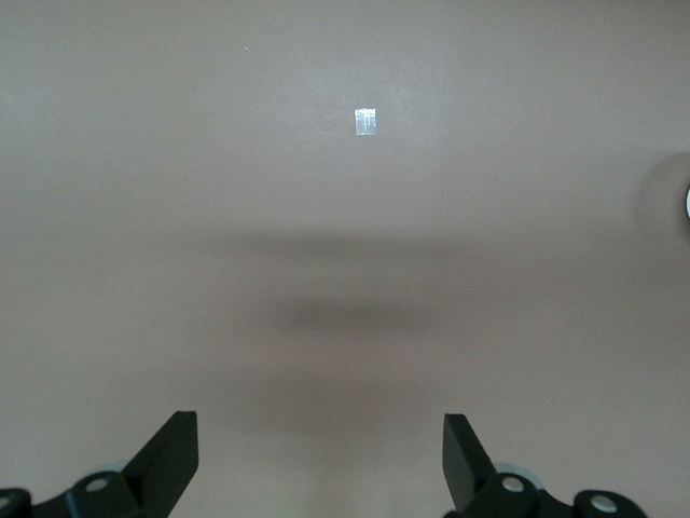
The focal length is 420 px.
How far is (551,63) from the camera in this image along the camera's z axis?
1.580ft

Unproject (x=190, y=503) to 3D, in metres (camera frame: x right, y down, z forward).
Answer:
(-0.248, 0.376, 0.650)

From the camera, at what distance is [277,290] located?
562 millimetres

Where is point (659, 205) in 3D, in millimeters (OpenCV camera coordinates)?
(391, -73, 521)

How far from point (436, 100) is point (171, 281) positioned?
41.1 centimetres

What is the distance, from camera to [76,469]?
2.109 ft

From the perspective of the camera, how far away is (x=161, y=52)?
0.491m

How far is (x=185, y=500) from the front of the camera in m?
0.649

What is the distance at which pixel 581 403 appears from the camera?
580 mm

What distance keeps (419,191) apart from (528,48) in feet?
0.666

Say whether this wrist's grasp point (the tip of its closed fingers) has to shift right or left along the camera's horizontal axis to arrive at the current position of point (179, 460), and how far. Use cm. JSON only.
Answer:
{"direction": "left", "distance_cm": 4.5}

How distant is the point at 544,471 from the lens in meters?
0.604

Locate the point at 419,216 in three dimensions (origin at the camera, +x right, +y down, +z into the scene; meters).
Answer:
(0.091, -0.060, 0.534)

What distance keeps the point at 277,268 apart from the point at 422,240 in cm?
19.3

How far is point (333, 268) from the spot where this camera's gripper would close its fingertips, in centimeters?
39.2

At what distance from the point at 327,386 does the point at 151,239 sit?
1.025 feet

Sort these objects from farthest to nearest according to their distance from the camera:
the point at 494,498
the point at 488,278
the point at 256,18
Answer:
the point at 488,278
the point at 256,18
the point at 494,498

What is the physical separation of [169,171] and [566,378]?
0.598 meters

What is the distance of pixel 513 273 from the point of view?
1.792 feet

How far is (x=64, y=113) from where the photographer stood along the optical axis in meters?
0.511

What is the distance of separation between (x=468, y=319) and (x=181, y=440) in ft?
1.567

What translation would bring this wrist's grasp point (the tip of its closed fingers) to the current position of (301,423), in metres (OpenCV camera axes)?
(-0.058, 0.171, 0.443)

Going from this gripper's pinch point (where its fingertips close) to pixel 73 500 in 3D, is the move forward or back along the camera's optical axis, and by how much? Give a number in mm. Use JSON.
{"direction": "back", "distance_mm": 66}

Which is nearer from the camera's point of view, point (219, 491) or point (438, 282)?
point (438, 282)

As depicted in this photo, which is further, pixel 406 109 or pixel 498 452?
pixel 498 452

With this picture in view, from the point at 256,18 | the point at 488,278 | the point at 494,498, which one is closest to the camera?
the point at 494,498

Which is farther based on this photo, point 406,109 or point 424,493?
point 424,493
